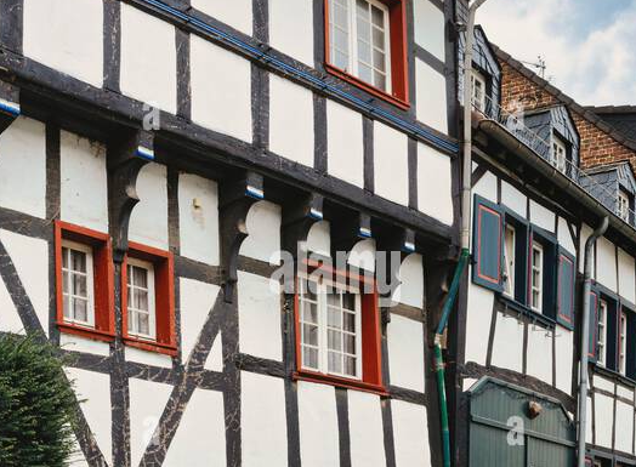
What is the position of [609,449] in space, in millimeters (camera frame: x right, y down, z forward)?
(4805, 3551, 22466)

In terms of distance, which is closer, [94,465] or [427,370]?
[94,465]

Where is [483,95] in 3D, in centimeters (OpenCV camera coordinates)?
(240, -199, 2010)

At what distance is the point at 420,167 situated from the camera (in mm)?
16073

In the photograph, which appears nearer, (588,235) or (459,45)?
(459,45)

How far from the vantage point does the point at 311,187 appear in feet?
46.2

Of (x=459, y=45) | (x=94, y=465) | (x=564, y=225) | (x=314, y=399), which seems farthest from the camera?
(x=564, y=225)

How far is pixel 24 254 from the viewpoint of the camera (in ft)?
37.2

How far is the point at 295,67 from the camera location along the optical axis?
1416cm

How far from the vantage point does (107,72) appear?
11931 mm

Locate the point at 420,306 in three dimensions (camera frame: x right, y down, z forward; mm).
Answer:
(1218, 865, 16341)

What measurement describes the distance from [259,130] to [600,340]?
34.8 ft

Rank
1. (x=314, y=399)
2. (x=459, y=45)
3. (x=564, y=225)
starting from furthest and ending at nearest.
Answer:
(x=564, y=225), (x=459, y=45), (x=314, y=399)

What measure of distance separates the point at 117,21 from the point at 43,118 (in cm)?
113

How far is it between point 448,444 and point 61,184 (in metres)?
6.73

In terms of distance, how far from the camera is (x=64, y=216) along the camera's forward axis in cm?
1181

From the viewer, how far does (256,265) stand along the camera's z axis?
1386 cm

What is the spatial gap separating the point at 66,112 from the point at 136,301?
1.95 metres

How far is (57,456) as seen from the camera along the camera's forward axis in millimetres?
9802

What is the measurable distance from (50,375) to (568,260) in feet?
40.8

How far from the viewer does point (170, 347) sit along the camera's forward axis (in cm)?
1258

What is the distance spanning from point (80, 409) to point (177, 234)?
2207mm

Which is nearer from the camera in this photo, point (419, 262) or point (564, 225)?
point (419, 262)
